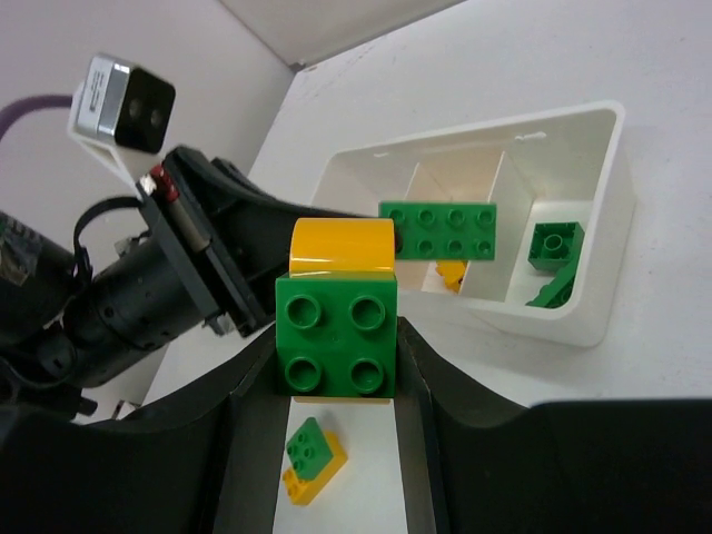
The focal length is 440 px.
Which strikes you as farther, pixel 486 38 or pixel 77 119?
pixel 486 38

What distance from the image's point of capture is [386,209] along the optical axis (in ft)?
0.738

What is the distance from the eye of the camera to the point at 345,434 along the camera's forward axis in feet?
1.345

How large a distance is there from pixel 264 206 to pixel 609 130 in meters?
0.218

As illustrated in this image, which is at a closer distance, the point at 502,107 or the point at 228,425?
the point at 228,425

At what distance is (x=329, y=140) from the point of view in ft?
2.160

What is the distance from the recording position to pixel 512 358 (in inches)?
13.14

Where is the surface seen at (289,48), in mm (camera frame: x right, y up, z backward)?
(-134, 436, -858)

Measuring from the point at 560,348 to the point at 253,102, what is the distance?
2.555ft

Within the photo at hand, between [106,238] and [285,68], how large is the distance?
1.638ft

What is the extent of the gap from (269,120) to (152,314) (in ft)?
2.509

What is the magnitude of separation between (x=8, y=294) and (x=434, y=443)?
22.1 cm

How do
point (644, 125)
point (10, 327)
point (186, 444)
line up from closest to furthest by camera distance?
point (186, 444)
point (10, 327)
point (644, 125)

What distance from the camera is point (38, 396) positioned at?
241mm

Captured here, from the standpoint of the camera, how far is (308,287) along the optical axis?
0.118 m

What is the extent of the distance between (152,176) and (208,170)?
0.028 m

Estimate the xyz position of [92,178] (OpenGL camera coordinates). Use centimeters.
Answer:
(-42.9, 14.8, -70.3)

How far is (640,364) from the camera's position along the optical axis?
0.276 meters

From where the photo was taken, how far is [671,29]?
357 millimetres

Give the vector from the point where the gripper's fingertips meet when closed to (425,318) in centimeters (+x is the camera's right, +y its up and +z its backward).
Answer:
(6.7, -2.5, -25.3)

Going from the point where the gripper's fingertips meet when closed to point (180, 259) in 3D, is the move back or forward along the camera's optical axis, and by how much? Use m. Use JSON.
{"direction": "forward", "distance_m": 0.062}

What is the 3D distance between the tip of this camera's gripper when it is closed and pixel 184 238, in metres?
0.111

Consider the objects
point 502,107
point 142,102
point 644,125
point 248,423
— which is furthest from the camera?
point 502,107

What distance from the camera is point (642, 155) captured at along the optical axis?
330 millimetres

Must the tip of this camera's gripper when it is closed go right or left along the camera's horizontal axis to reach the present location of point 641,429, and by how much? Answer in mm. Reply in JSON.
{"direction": "right", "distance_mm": 26}

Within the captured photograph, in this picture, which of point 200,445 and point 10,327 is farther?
point 10,327

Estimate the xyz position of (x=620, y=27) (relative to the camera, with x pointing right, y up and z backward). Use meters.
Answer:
(0.237, 0.219, -0.392)
